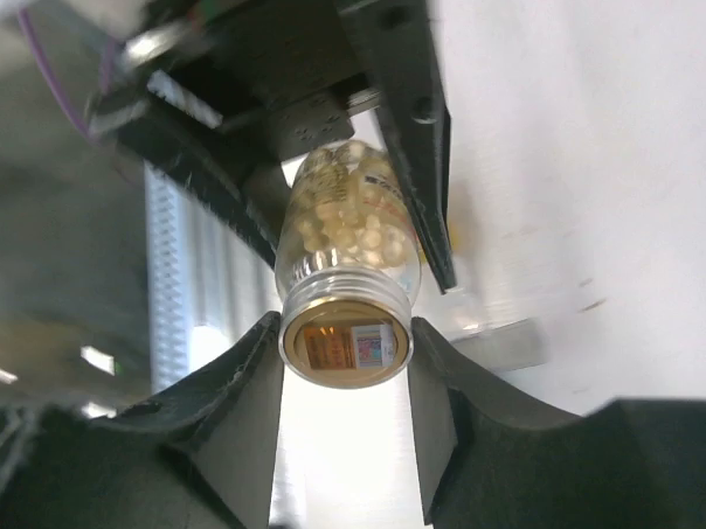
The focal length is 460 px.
closer to camera: the surface at [489, 183] or the loose pills near [345, 216]? loose pills near [345, 216]
closer one? the surface at [300, 357] / the surface at [393, 167] surface at [300, 357]
distance from camera to the surface at [664, 144] in cm? 30.7
Can you tell how much farther the camera is from the surface at [497, 25] than from the surface at [357, 203] in cm? 20.8
how far the surface at [549, 262] from the surface at [300, 357]
Give it in cm. 24.3
What distance separates the surface at [549, 262] from the camera in cm? 31.7
